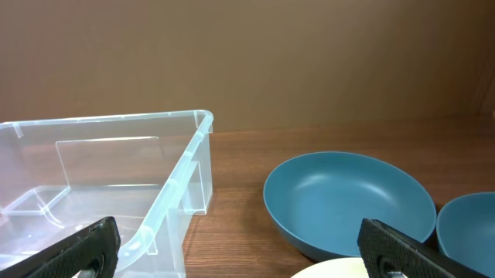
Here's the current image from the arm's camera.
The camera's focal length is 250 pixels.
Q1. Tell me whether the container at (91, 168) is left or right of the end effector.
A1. Left!

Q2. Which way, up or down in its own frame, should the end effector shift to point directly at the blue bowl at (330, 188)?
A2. Move the gripper down.

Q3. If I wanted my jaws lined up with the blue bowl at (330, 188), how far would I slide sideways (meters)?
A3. 0.132 meters right, roughly.

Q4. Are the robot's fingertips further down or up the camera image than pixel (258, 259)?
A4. The robot's fingertips are further up in the camera image.

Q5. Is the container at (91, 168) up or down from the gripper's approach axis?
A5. Move the gripper down.

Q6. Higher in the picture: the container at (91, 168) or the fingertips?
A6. The container at (91, 168) is higher in the picture.

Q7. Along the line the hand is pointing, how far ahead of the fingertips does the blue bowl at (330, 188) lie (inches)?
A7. Still 10.0 inches.

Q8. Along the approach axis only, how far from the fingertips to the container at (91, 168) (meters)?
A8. It's 0.306 meters.

